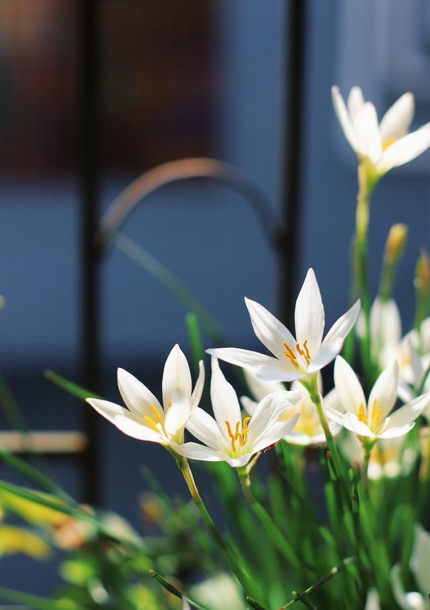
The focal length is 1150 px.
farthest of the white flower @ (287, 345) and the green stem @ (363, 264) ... The green stem
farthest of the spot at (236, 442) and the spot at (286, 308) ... The spot at (286, 308)
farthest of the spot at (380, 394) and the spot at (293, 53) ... The spot at (293, 53)
